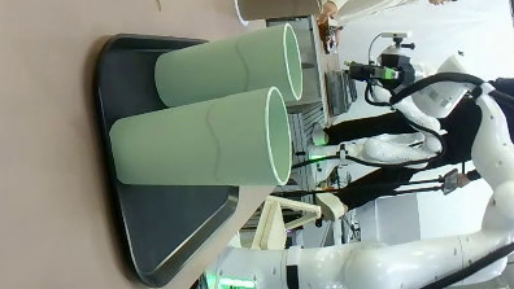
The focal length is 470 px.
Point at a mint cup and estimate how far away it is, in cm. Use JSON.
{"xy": [226, 141], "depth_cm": 36.9}
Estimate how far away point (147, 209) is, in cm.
48.8
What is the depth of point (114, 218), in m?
0.427
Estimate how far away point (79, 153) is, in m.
0.382
